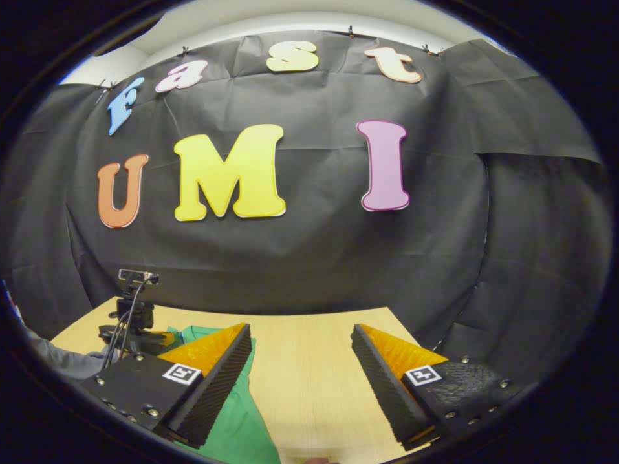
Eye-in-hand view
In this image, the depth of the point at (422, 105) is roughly 54 cm.
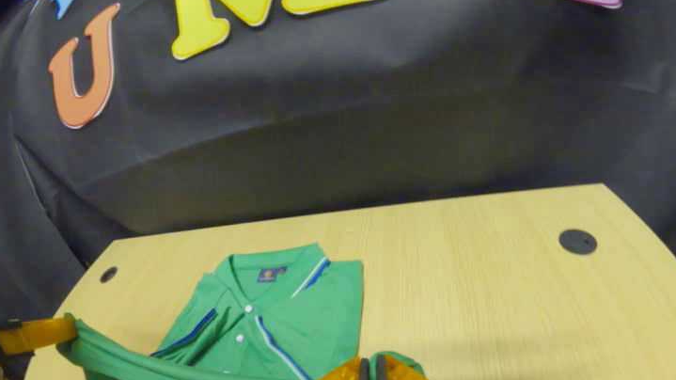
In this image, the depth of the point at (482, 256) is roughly 32 cm.
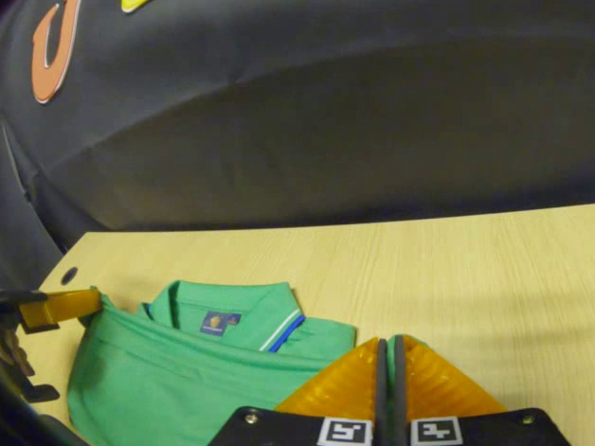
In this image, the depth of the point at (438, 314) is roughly 18 cm.
